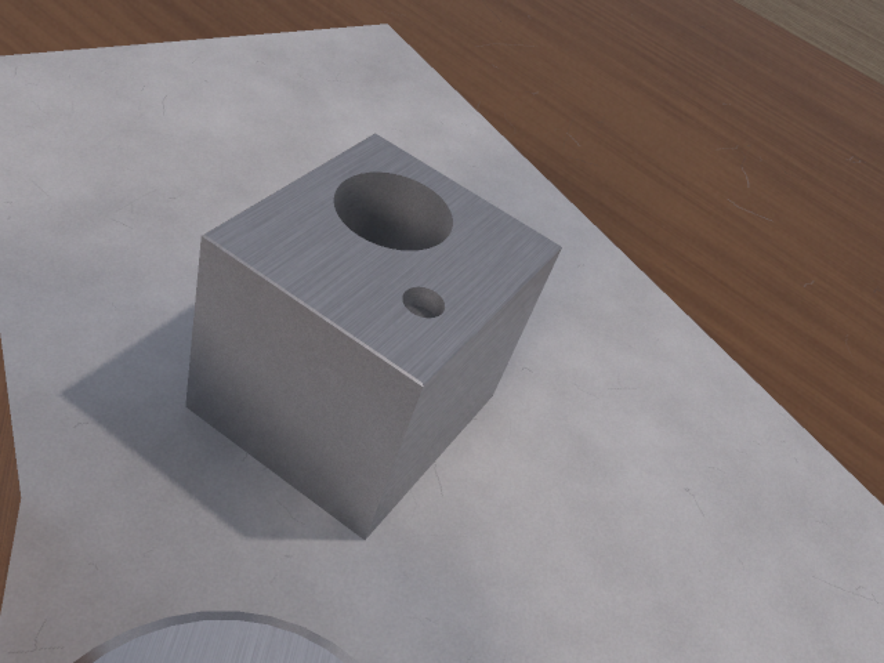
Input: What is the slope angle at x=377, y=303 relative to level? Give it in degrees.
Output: 0°
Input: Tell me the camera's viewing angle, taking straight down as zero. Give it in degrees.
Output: 47°
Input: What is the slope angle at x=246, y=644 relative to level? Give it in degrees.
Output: 0°
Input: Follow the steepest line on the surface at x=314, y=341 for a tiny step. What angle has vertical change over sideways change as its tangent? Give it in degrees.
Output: 90°
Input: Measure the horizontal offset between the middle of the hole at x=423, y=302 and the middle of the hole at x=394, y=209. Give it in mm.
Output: 36 millimetres
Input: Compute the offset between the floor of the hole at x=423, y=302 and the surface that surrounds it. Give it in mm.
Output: 7 millimetres
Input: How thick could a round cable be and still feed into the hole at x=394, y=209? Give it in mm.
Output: 34 millimetres
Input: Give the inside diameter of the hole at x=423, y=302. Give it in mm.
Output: 11 millimetres
